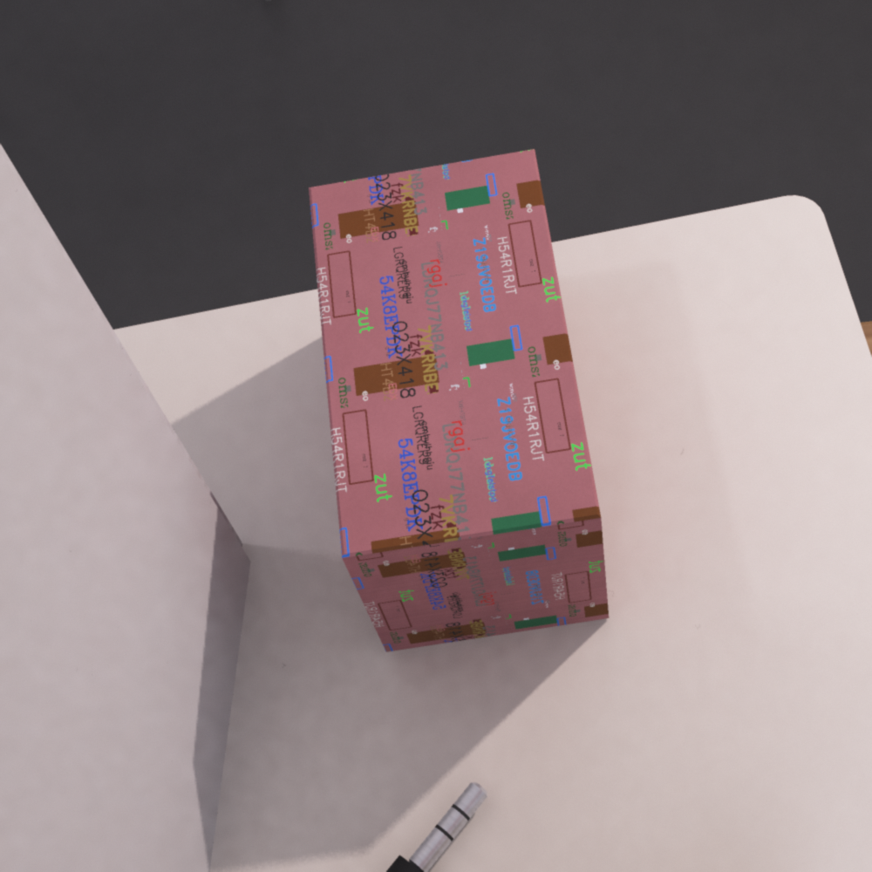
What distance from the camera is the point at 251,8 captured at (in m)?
1.832

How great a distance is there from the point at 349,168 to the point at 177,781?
1.342 m

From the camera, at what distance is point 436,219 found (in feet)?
1.484

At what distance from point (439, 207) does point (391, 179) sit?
0.063 ft

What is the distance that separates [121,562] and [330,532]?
0.419 ft

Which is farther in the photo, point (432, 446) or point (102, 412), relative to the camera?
point (432, 446)

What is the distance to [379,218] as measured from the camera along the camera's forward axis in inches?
17.92

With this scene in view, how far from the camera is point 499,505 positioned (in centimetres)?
40.7

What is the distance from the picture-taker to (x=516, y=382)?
42.3cm

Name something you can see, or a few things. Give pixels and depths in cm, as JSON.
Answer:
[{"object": "plug", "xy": [443, 832], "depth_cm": 43.7}]

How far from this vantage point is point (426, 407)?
423 millimetres

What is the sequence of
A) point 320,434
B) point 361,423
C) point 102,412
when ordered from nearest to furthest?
1. point 102,412
2. point 361,423
3. point 320,434

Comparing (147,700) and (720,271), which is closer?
(147,700)

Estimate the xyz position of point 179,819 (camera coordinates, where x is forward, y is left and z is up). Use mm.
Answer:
(421, 71, -106)

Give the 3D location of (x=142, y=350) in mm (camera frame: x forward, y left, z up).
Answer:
(537, 104, 30)

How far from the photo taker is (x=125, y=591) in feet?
1.239

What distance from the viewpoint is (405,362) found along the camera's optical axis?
431 millimetres

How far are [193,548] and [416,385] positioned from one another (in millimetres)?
79
